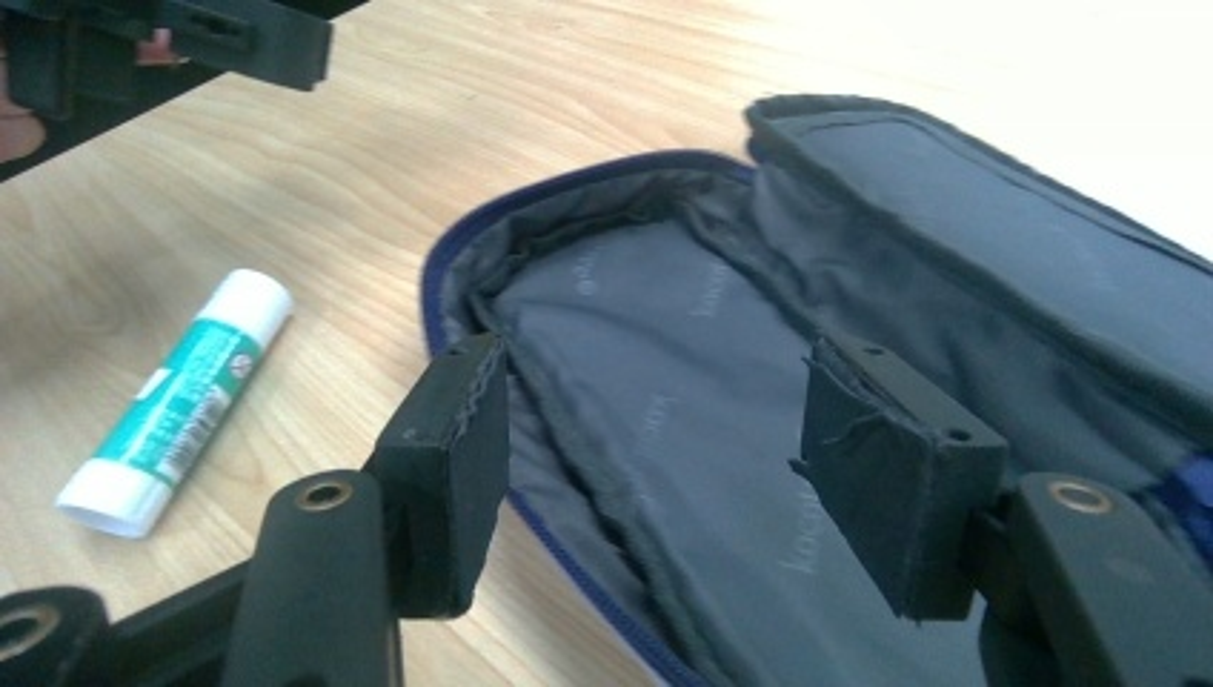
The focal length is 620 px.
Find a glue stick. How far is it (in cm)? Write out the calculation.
Pixel: (115, 493)
Endpoints: (93, 526), (279, 283)
Size in pixels = sqrt((279 - 93)^2 + (526 - 283)^2) = 306 px
Real size: about 9.8 cm
Distance = focal length * real size / size in pixels = 620 * 9.8 / 306 = 19.9 cm
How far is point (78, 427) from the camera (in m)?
0.226
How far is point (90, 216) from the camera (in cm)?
31.7
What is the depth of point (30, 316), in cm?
27.1
